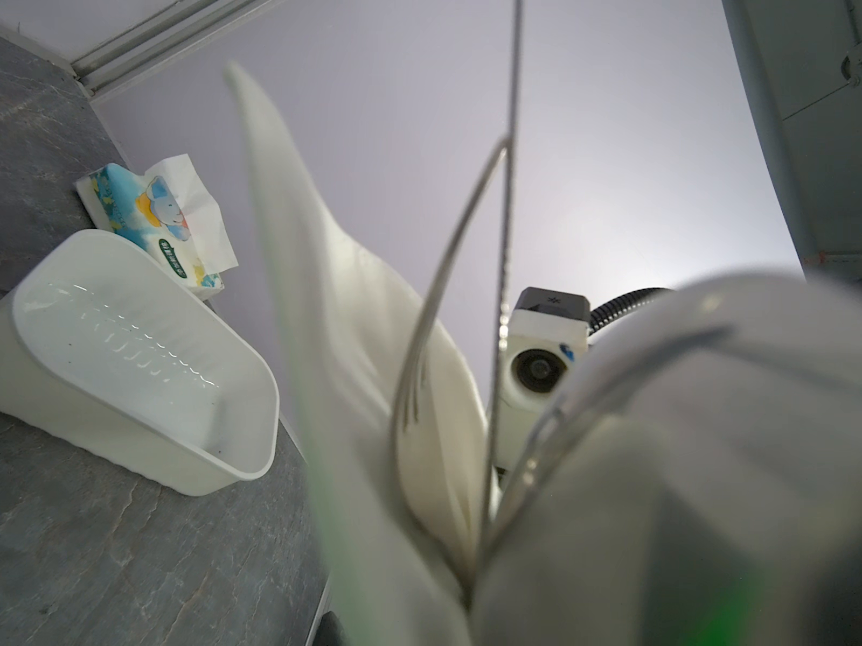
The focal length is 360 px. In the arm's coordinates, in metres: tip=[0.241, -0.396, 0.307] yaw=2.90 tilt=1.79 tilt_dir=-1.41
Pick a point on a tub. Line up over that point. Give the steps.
Tub: at (122, 358)
Going straight down, the gripper lands: below the picture
Offset right in the picture ≈ -0.173 m
Offset up in the picture ≈ 0.262 m
Picture right, in the arm's axes = (cos(yaw), sin(yaw)) = (cos(2.90), sin(2.90)) = (-0.971, 0.239)
Picture up, in the arm's axes = (-sin(yaw), cos(yaw)) = (-0.239, -0.971)
Move = offset right · picture right + offset up · picture up = -0.173 · (-0.971, 0.239) + 0.262 · (-0.239, -0.971) = (0.105, -0.296) m
Goal = tip + move = (0.241, -0.396) + (0.105, -0.296) = (0.346, -0.692) m
Length of the move = √(0.105² + (-0.296)²) = 0.314 m
Lined up to begin with (within 0.02 m)? 0.314 ≥ 0.02, so no
